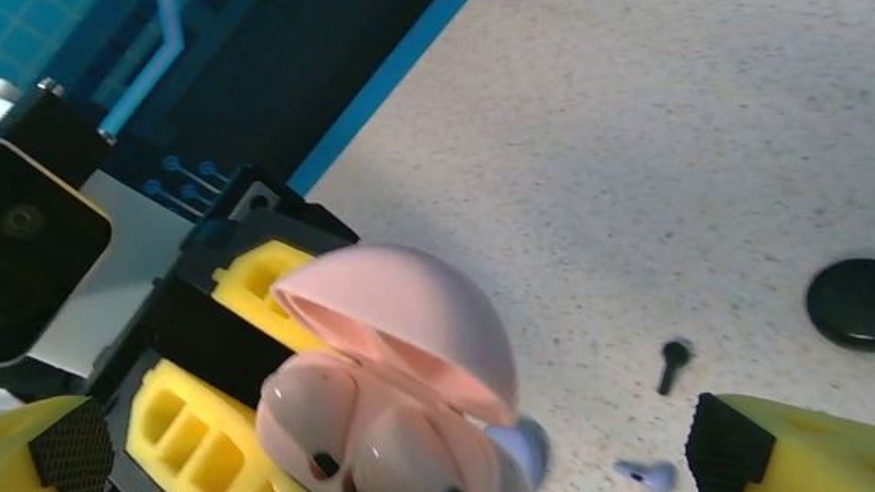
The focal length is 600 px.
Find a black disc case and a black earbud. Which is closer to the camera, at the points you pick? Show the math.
Black disc case: at (845, 300), depth ≈ 30.4 cm
Black earbud: at (674, 361), depth ≈ 35.4 cm
Comparison: 30.4 < 35.4
Answer: black disc case
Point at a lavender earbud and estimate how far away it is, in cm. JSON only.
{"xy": [649, 474], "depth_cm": 33.4}
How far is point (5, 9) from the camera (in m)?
0.576
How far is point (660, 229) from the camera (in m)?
0.408
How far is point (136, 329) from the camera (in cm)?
15.4
